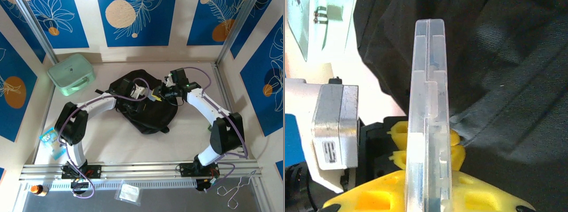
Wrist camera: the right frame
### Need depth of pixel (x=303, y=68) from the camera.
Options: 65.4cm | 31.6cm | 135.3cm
65.4cm

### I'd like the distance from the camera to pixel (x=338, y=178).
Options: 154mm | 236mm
154mm

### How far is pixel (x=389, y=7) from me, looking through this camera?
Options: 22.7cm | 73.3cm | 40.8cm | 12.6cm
22.7cm

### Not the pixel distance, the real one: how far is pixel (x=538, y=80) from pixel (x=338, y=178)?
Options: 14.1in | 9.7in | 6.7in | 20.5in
6.7in

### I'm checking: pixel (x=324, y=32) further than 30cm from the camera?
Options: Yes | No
Yes

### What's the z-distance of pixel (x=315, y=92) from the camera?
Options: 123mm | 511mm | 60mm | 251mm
123mm

